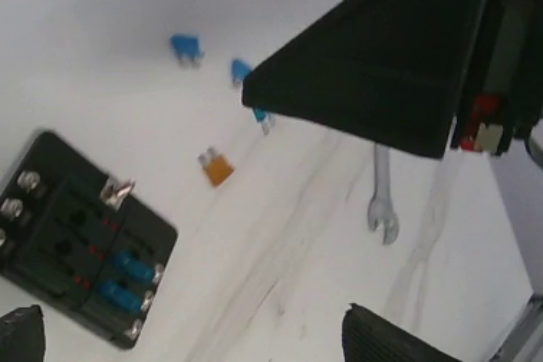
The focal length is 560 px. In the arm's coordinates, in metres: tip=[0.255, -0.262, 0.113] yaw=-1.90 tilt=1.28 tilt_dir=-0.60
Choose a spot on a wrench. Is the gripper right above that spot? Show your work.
Wrench: at (382, 216)
Going straight down, the gripper lands at: (4, 348)
Error right in the image ≈ 0.285 m
Error up in the image ≈ 0.123 m
Image right, in the arm's axes = (cos(yaw), sin(yaw)) = (cos(-1.90), sin(-1.90)) = (-0.323, -0.946)
Image up, in the arm's axes = (-sin(yaw), cos(yaw)) = (0.946, -0.323)
Move = error right × image right + error up × image up = 0.285 × (-0.323, -0.946) + 0.123 × (0.946, -0.323) = (0.024, -0.309) m
Target = tip + move = (0.255, -0.262) + (0.024, -0.309) = (0.279, -0.571) m
Distance to move = √(0.024² + (-0.309)²) = 0.310 m
Lined up (within 0.02 m)? 0.310 ≥ 0.02, so no
